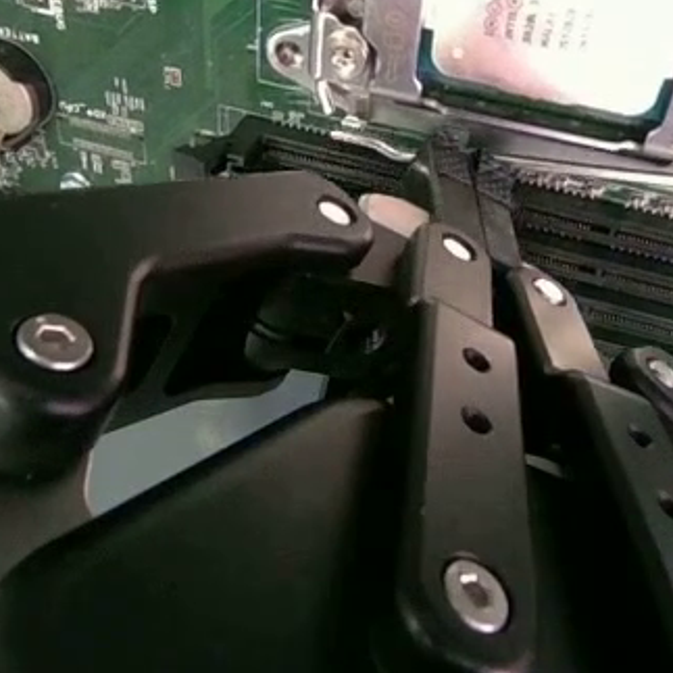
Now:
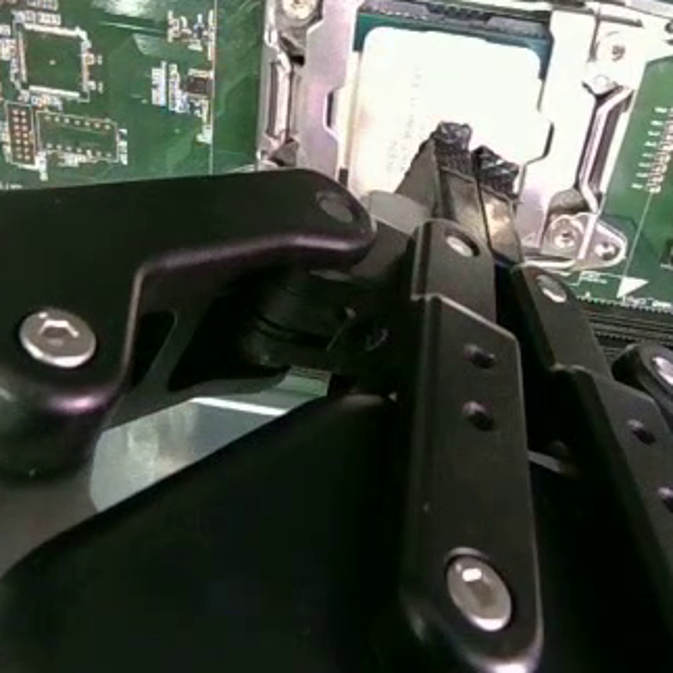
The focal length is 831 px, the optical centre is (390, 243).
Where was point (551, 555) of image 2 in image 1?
on the gripper
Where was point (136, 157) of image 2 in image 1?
[166, 3]
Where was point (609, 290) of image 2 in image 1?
out of view
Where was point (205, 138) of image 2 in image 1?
out of view
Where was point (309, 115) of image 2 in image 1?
out of view
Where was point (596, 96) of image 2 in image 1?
out of view
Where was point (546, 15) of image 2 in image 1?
out of view
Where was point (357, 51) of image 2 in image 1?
out of view
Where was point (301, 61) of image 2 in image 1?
out of view
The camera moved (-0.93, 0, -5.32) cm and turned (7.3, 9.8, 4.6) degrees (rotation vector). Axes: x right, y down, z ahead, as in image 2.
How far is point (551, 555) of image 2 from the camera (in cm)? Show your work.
Same point in image 1: it moves with the camera, so can't triangulate
Depth ~ 7.9 cm
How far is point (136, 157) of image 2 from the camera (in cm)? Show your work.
Same point in image 1: (166, 3)
Lens distortion: small
Corrected for the turn = (166, 3) rotated by (-7.3, -9.8, -4.6) degrees = (-2, 128)
Disparity in x = -2 - 136 = -138 px
Pixels from centre = -2 - 390 = -392 px
Depth = (focal length * move right - pixels from centre * move ahead) / disparity = (831 * (-0.93) - (-392) * (-5.32)) / (-138) = (-772.83 - 2085.44) / (-138) = -2858.27 / (-138) = 20.7 cm
